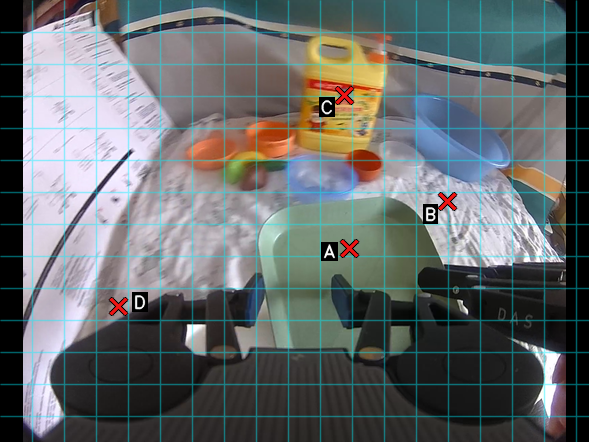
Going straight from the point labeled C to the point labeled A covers 13.1 in.
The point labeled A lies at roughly 7.3 in from the camera.
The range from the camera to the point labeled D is 9.6 in.
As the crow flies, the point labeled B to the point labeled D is 22.1 in.
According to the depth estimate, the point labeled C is 16.2 in from the camera.
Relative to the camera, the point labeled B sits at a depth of 16.6 in.
